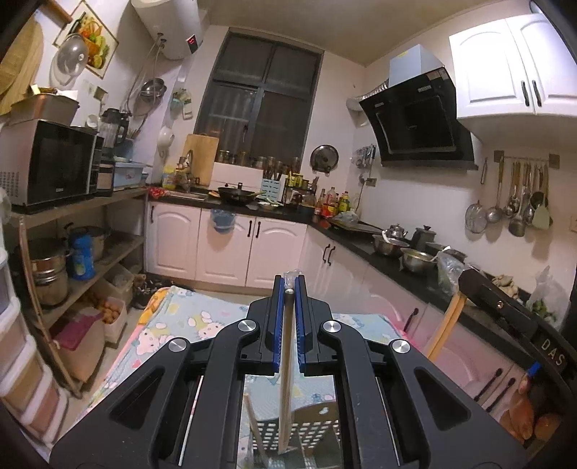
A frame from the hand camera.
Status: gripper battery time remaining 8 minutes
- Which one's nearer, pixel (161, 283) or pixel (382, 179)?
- pixel (161, 283)
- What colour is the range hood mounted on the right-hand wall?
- The range hood is black.
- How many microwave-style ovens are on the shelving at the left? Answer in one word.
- One
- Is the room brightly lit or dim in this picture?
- The room is brightly lit.
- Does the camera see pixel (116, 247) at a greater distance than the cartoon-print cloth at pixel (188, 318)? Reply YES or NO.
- YES
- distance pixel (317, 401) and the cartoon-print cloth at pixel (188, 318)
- 0.39 metres
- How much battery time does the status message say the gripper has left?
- The gripper has 8 minutes of battery time left.
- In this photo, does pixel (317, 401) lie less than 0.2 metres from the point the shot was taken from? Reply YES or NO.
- NO
